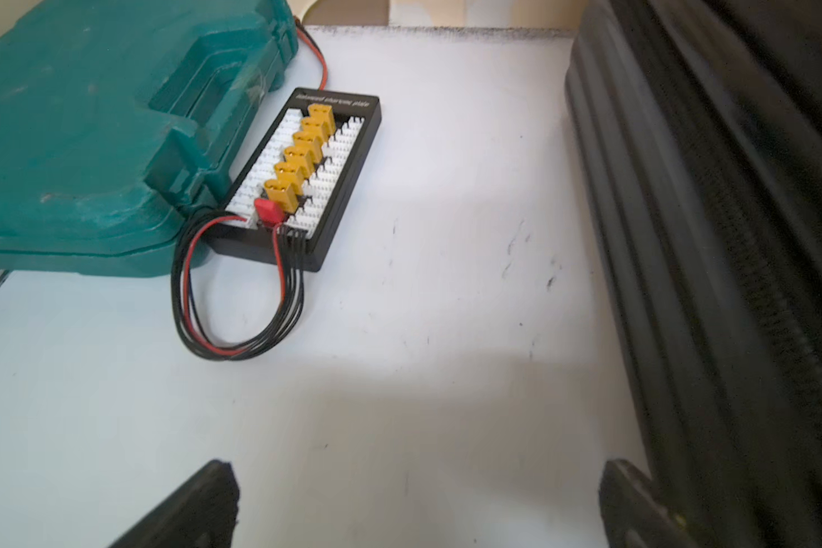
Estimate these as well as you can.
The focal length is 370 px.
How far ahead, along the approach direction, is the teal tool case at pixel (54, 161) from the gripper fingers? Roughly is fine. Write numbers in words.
twelve centimetres
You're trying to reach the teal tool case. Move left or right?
left
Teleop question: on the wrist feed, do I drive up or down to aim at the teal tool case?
up
